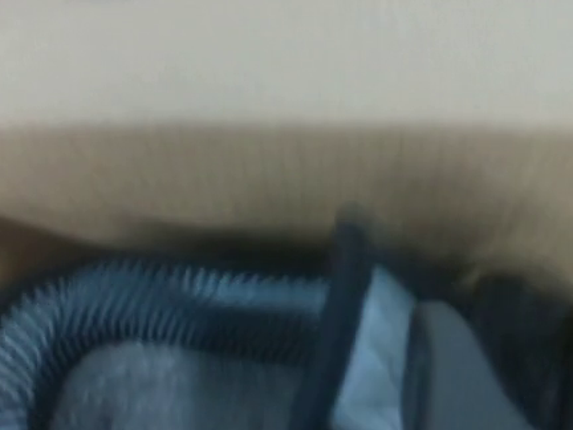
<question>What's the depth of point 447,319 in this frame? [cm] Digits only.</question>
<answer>10.4</answer>
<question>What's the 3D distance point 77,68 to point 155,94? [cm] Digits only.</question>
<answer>2.9</answer>
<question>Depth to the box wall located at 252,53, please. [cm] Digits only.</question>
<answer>21.0</answer>
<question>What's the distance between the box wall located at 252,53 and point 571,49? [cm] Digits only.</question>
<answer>7.8</answer>
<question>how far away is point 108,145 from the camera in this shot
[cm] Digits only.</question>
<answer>18.3</answer>
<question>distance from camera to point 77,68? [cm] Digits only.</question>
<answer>20.6</answer>
